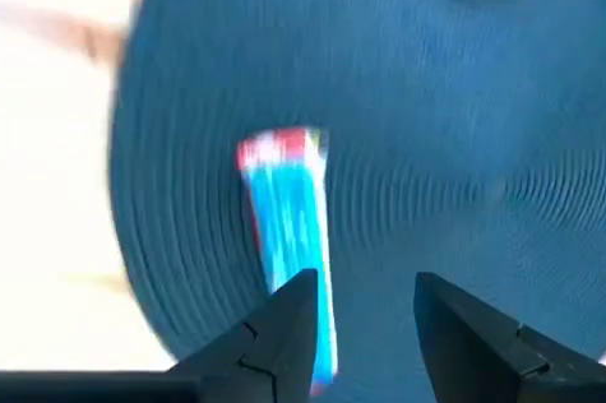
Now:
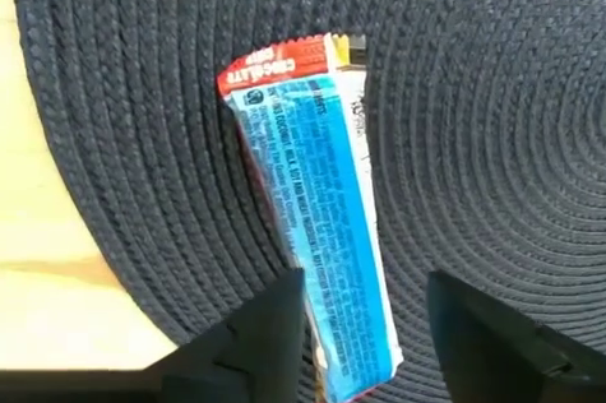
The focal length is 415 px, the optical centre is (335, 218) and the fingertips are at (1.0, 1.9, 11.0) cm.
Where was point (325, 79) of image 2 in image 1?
[304, 157]
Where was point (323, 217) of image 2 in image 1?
[295, 247]
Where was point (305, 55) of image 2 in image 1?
[292, 144]
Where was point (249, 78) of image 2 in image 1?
[257, 152]
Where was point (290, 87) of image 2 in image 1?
[282, 161]
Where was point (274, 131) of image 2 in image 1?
[270, 184]
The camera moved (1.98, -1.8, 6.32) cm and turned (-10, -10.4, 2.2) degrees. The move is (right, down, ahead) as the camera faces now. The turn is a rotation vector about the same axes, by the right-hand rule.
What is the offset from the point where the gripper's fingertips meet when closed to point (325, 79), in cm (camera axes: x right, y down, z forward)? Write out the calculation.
In image 1: (304, 157)
Lens distortion: small
Corrected for the turn = (304, 157) rotated by (10, 10.4, -2.2) degrees = (376, 80)
Shift in x = 376 - 325 = 51 px
Pixels from centre = 376 - 335 = 41 px
Depth = (focal length * move right - pixels from centre * move ahead) / shift = (415 * 1.98 - 41 * 6.32) / 51 = (821.7 - 259.12) / 51 = 562.58 / 51 = 11.0 cm
Right of the camera = (x - centre x) * depth / focal length = (325 - 335) * 11.0 / 415 = -0.3 cm
Down from the camera = (y - centre y) * depth / focal length = (79 - 218) * 11.0 / 415 = -3.7 cm
From the fingertips = (right, down, depth) - fingertips = (-0.3, -3.7, 11.0) - (1.0, 1.9, 11.0) = (-1.3, -5.6, 0.0) cm
Would closing now pinch that exact spot? no
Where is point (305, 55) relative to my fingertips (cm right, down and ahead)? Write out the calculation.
In image 1: (292, 144)
Lens distortion: small
Corrected for the turn = (292, 144) rotated by (10, 10.4, -2.2) degrees = (363, 67)
Shift in x = 363 - 305 = 58 px
Pixels from centre = 363 - 335 = 28 px
Depth = (focal length * move right - pixels from centre * move ahead) / shift = (415 * 1.98 - 28 * 6.32) / 58 = (821.7 - 176.96) / 58 = 644.74 / 58 = 11.1 cm
Right of the camera = (x - centre x) * depth / focal length = (305 - 335) * 11.1 / 415 = -0.8 cm
Down from the camera = (y - centre y) * depth / focal length = (55 - 218) * 11.1 / 415 = -4.4 cm
From the fingertips = (right, down, depth) - fingertips = (-0.8, -4.4, 11.1) - (1.0, 1.9, 11.0) = (-1.8, -6.3, 0.1) cm
Would closing now pinch that exact spot? no
